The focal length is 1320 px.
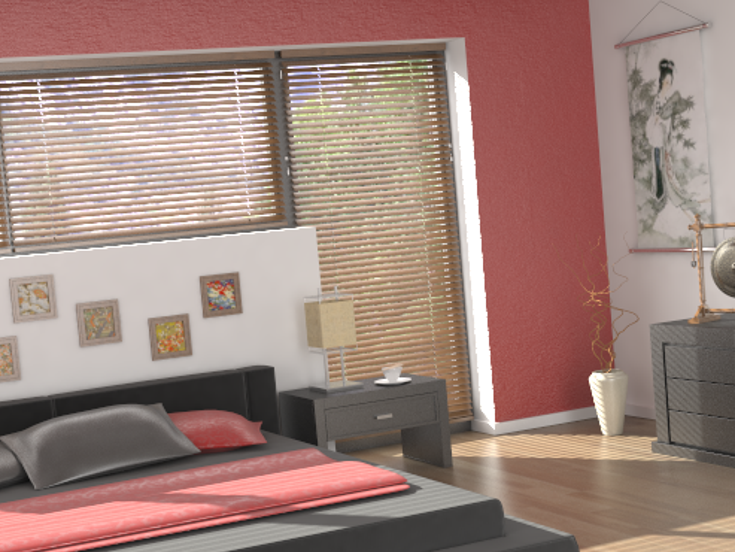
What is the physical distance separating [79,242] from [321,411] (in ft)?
4.63

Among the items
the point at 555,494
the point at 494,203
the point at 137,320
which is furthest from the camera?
the point at 494,203

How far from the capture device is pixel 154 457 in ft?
17.3

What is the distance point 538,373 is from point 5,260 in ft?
9.81

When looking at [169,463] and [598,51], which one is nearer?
[169,463]

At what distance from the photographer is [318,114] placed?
690 centimetres

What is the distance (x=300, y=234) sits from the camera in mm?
6485

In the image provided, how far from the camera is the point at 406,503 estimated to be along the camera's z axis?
14.2 ft

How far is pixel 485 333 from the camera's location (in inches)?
281

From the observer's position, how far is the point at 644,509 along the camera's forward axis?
5.28 m

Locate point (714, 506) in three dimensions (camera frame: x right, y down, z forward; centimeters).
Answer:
(134, 89, 525)

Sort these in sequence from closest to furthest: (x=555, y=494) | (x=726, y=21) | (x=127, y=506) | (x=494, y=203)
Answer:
(x=127, y=506)
(x=555, y=494)
(x=726, y=21)
(x=494, y=203)

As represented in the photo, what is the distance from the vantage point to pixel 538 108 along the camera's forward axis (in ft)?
23.8

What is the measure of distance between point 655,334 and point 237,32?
8.03ft

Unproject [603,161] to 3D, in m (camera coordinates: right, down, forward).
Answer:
(1.28, -0.62, 7.41)

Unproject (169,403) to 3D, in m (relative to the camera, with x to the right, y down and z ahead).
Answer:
(-0.91, 0.58, 5.98)

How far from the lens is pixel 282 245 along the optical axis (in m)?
6.44

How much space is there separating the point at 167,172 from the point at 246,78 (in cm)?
65

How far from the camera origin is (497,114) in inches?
280

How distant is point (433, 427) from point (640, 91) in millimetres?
2106

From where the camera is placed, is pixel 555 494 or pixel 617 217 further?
pixel 617 217

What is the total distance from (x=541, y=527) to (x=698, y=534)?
0.79 m
